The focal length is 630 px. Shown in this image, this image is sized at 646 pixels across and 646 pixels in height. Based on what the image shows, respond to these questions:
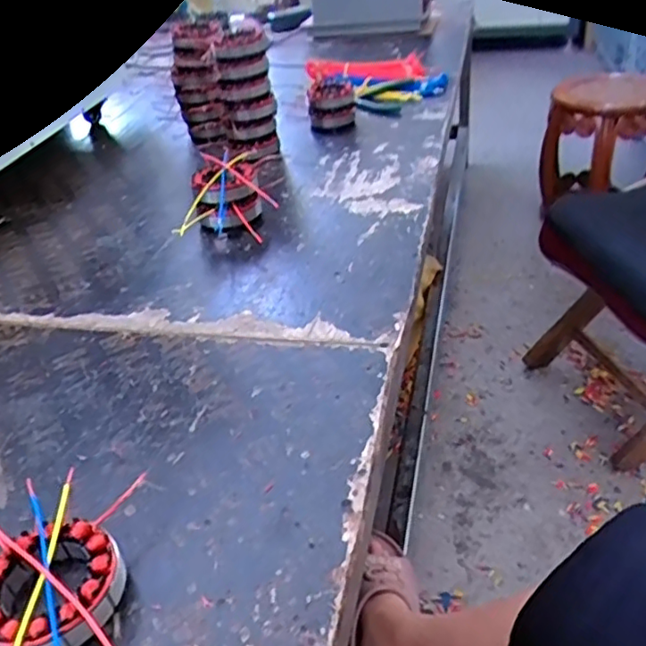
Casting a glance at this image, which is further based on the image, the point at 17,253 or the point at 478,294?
the point at 478,294

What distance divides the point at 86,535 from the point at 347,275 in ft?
1.283

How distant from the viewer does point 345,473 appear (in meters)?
0.466

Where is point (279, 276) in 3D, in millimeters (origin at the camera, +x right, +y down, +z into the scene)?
(-49, -53, 715)

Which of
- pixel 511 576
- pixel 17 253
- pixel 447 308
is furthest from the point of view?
pixel 447 308

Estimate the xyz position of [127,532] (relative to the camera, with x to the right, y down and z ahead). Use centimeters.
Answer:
(-13.9, 14.9, 44.8)

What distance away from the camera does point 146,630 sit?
0.385 metres

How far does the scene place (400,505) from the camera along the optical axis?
2.985 feet

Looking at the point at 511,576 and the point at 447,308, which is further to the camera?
the point at 447,308

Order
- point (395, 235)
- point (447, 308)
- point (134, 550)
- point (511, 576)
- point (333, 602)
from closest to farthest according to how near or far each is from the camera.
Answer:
point (333, 602), point (134, 550), point (395, 235), point (511, 576), point (447, 308)

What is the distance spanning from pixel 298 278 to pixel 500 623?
1.309 ft

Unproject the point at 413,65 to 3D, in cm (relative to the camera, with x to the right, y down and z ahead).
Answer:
(18.4, -52.2, 128.1)

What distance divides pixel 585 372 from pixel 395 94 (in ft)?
2.198

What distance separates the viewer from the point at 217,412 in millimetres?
540

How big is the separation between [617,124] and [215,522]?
155.9 cm

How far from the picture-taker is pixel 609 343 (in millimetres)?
1338

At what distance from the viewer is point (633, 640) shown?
18.07 inches

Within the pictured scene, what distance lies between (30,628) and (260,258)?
49.4 cm

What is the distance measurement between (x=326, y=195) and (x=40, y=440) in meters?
0.522

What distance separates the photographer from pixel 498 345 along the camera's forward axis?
53.99 inches

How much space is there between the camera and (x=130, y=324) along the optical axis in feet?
2.153

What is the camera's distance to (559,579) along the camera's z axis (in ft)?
1.779

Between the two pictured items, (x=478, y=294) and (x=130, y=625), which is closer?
(x=130, y=625)
